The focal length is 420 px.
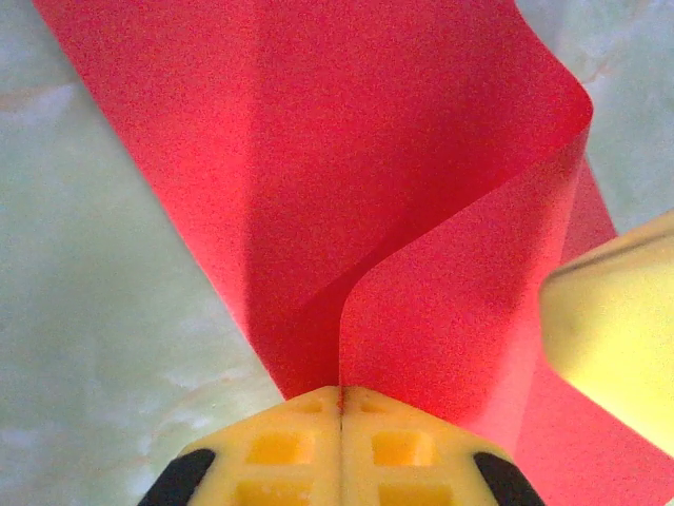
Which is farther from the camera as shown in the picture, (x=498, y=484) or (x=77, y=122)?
(x=77, y=122)

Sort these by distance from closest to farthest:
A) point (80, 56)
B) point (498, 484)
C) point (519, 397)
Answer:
point (498, 484) < point (80, 56) < point (519, 397)

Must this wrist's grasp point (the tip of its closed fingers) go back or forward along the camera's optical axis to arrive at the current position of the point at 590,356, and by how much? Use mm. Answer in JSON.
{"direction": "back", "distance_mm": 35}

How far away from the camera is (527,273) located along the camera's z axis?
0.105 m

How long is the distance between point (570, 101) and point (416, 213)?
0.053 m

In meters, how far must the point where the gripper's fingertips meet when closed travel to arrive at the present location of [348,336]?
0.011

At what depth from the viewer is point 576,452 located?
0.111 metres

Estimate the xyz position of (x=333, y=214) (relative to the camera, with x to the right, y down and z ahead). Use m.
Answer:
(-0.001, -0.009, 0.093)

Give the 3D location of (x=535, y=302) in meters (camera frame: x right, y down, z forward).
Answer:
(0.051, 0.013, 0.106)

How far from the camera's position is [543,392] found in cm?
10.8

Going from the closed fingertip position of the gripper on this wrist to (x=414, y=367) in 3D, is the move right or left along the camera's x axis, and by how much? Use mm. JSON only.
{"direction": "right", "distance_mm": 17}

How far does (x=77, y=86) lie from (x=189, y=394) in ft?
0.215

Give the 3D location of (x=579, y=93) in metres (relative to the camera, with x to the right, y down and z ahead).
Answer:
(0.064, -0.042, 0.109)

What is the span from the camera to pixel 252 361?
0.090 meters

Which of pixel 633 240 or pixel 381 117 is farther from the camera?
pixel 381 117

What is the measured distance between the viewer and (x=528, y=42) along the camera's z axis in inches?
4.10

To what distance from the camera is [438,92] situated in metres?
0.098

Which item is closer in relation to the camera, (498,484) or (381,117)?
(498,484)

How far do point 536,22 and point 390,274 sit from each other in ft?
0.249

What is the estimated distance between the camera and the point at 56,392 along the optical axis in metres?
0.081

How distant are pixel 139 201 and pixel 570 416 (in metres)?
0.119

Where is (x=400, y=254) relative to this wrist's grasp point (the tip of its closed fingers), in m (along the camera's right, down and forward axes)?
(0.014, -0.029, 0.002)

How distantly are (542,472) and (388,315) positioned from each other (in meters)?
0.063

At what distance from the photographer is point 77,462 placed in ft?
0.269

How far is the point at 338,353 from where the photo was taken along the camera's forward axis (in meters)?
0.093

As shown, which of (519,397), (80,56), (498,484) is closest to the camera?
(498,484)

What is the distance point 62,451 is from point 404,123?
3.94 inches
